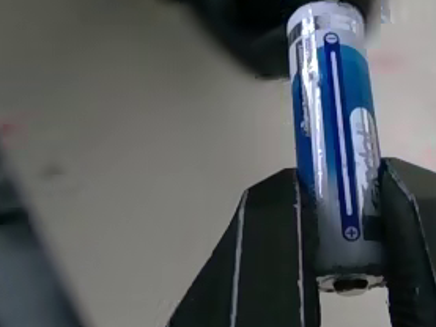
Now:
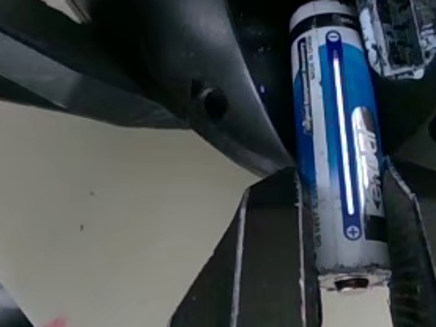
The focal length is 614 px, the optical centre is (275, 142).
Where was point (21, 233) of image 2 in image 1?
[11, 60]
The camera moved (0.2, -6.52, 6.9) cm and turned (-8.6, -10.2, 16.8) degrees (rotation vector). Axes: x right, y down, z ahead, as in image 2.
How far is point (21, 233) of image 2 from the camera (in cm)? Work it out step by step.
Same point in image 1: (11, 60)
Lens distortion: small
Without the rotation = (11, 60) rotated by (8.6, 10.2, -16.8) degrees = (102, 35)
Shift in y = 35 - 233 = -198 px
Pixels from centre = 35 - 142 = -107 px
Depth = (focal length × move down - pixels from centre × move ahead) / shift = (614 × (-6.52) - (-107) × 6.9) / (-198) = (-4003.28 - (-738.3)) / (-198) = -3264.98 / (-198) = 16.5 cm
